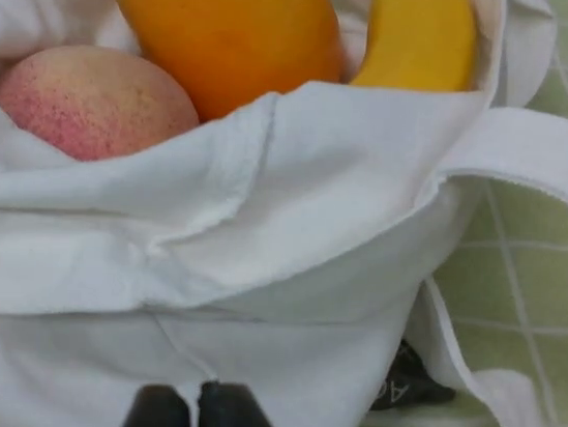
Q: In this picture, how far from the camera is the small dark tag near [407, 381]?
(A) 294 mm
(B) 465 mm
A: A
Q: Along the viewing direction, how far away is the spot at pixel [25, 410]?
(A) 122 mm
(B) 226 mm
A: B
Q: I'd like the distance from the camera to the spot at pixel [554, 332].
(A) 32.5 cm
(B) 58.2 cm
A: A
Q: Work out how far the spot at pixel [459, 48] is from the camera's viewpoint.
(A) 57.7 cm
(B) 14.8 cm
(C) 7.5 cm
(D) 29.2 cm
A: D
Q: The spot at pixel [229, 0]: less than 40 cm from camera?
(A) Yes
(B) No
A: A
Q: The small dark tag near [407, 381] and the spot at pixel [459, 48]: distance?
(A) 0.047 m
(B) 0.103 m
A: B
